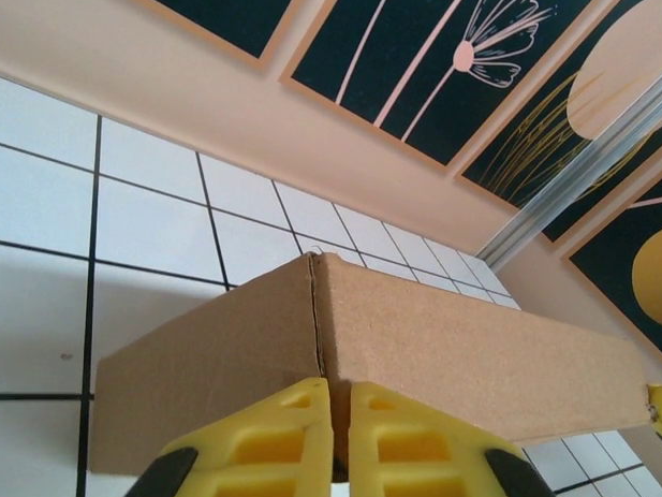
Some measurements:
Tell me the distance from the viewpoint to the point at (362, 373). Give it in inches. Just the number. 3.9
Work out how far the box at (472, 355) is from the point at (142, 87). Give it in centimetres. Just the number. 43.9
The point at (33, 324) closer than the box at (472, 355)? No
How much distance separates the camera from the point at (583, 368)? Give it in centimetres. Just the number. 20.2
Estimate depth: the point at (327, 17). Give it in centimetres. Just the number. 46.0
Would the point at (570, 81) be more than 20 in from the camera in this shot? Yes
